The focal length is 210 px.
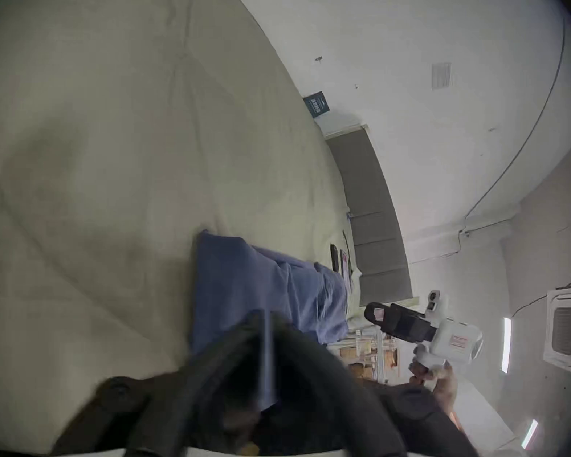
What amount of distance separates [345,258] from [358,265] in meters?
0.22

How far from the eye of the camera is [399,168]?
1864mm

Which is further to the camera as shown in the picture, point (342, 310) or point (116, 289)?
point (342, 310)

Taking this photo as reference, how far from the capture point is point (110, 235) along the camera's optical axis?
0.08 metres

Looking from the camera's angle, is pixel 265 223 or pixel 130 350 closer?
pixel 130 350

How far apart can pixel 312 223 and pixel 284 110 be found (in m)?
0.30

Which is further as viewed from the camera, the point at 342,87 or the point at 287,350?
the point at 342,87

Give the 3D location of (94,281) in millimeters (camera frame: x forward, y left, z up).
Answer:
(69, 92, -27)

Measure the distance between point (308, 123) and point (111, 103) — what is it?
32.28 inches

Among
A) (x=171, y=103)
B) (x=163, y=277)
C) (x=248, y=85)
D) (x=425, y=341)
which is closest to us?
(x=163, y=277)

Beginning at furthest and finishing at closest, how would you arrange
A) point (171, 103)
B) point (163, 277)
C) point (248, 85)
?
point (248, 85) > point (171, 103) > point (163, 277)

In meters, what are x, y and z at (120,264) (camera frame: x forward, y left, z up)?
(0.085, 0.088, -0.019)

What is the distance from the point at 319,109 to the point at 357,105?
0.26 m

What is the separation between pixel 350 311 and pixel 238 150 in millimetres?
838

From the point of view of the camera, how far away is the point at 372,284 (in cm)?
98.2

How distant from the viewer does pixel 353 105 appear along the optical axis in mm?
1170

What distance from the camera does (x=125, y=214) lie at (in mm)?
93

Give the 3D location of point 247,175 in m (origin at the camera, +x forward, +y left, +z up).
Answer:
(0.236, 0.045, 0.063)

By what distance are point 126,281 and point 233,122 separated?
21.3cm

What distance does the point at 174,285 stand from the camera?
0.12 meters

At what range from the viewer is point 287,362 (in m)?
0.07

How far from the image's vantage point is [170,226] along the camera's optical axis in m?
0.12

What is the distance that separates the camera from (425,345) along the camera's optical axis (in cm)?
25.4
